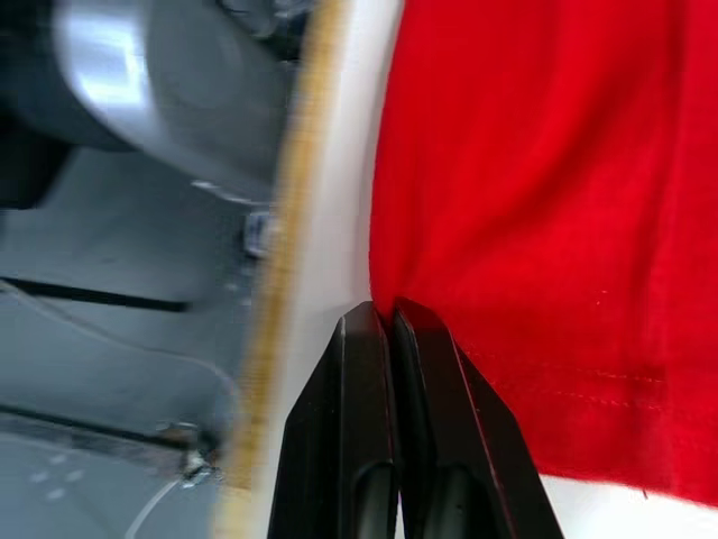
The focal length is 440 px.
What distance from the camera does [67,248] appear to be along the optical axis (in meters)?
0.838

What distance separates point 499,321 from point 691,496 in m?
0.049

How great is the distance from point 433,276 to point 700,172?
0.209ft

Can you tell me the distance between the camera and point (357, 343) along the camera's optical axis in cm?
7.4

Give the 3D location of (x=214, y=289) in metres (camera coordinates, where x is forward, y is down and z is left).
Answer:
(0.831, 0.042, 0.273)

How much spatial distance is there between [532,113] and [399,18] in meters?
0.039

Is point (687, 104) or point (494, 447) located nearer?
point (494, 447)

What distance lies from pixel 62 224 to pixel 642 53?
97.8 cm

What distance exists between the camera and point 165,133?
0.786 feet

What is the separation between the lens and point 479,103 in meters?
0.105

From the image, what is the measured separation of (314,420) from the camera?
65mm

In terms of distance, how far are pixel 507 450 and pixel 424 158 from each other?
66 millimetres

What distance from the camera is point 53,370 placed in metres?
0.827

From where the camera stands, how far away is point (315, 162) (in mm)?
102

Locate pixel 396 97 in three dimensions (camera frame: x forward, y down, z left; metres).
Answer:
(0.104, -0.040, -0.009)

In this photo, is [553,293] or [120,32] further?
[120,32]

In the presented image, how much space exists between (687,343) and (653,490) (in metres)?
0.031

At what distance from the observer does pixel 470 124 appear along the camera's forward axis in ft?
0.342

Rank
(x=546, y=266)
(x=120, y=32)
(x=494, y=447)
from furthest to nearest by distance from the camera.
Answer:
(x=120, y=32) > (x=546, y=266) > (x=494, y=447)

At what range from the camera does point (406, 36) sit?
0.105 metres

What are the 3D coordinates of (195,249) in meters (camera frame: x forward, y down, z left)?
(0.835, -0.032, 0.311)

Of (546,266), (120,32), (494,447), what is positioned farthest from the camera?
(120,32)
